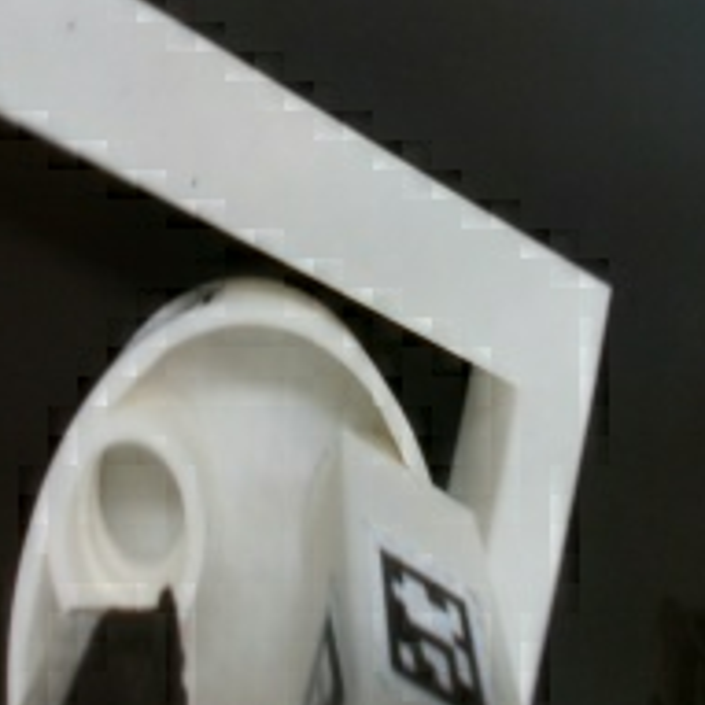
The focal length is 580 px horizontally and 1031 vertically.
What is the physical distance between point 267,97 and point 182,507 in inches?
2.49

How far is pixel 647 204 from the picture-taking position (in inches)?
6.96

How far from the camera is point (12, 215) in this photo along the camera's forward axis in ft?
0.474

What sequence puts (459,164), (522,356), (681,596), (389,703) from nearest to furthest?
1. (389,703)
2. (522,356)
3. (459,164)
4. (681,596)

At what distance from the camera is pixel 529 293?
0.141 meters

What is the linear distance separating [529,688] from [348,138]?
9.3 centimetres

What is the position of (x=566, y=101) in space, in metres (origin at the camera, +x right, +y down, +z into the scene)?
(0.063, -0.041, 0.169)

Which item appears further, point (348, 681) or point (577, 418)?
point (577, 418)

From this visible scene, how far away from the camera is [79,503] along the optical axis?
0.432ft

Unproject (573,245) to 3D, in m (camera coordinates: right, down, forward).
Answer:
(0.067, -0.018, 0.174)

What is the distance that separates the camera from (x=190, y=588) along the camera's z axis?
136 millimetres

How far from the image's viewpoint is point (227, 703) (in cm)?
16.0

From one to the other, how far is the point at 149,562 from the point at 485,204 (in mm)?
106

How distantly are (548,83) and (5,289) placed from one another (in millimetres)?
147

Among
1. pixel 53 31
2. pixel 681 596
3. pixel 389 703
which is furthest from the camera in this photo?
pixel 681 596

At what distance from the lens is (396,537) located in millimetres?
117

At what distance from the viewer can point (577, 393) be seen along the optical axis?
0.480 ft

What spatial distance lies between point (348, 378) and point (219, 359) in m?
0.033

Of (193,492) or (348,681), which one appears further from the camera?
(193,492)

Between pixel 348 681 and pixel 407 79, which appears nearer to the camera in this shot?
pixel 348 681

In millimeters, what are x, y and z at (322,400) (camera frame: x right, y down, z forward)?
(-8, 7, 154)

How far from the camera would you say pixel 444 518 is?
5.15 inches

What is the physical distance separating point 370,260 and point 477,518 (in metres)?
0.051
